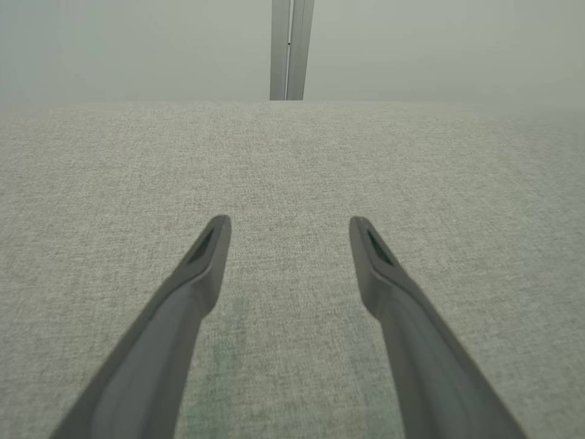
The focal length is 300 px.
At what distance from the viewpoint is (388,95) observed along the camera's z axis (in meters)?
0.649

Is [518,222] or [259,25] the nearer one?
[518,222]

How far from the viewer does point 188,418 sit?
0.099 meters

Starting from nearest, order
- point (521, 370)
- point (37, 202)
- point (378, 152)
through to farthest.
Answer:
point (521, 370), point (37, 202), point (378, 152)

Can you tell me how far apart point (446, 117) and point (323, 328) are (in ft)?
0.884

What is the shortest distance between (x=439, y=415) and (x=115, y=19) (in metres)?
0.663

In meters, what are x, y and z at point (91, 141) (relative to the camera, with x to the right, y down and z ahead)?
(-0.156, -0.060, 0.219)

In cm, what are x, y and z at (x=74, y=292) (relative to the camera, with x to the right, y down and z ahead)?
(-9.6, 3.2, 12.6)

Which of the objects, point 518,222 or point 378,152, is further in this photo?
point 378,152

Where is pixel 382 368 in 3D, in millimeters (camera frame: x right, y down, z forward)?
(35, 57, 116)

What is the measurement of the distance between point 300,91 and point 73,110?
45.5 cm

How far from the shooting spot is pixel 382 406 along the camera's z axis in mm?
107

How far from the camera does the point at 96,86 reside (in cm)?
54.6

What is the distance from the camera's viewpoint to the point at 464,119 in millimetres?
297

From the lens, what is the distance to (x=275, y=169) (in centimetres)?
20.3

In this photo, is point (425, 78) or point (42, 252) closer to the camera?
point (42, 252)

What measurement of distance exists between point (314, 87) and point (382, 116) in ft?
1.243

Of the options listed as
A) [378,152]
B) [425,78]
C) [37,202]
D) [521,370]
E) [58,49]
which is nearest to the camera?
[521,370]

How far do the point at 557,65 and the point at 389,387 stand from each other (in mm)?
915

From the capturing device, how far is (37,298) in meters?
0.123

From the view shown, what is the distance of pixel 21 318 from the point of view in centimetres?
11.6

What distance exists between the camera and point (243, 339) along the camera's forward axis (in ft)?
0.389

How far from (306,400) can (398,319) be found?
0.057m
